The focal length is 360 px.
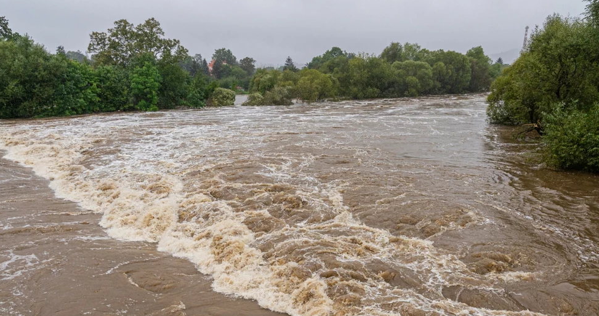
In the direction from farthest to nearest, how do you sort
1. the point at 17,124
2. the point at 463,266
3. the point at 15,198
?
the point at 17,124 > the point at 15,198 > the point at 463,266

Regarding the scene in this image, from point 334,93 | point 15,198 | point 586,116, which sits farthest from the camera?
point 334,93

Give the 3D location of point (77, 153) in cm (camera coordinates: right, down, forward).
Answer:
(-1036, -24, 1720)

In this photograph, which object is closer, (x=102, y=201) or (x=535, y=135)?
(x=102, y=201)

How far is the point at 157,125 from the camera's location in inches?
1104

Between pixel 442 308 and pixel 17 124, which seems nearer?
pixel 442 308

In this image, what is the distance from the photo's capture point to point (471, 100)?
56.1 metres

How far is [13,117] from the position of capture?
3393 centimetres

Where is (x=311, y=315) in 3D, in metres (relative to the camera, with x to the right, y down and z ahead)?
(0.18, 2.34, 5.39)

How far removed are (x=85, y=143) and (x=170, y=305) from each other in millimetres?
17012

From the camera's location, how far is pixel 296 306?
5.70 m

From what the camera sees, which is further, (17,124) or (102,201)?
(17,124)

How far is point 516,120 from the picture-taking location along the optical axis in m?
25.7

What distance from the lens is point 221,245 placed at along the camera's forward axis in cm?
766

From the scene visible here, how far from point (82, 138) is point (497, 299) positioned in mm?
22757

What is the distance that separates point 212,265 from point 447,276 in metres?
4.35

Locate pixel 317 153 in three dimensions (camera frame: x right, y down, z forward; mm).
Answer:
(840, -204, 16339)

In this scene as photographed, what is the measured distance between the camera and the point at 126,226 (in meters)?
8.95

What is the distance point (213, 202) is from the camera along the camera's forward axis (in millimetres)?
10020

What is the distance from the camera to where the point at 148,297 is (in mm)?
5959

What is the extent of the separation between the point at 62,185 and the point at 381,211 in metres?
10.5

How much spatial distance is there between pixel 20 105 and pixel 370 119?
31.9 meters

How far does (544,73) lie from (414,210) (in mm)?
14801
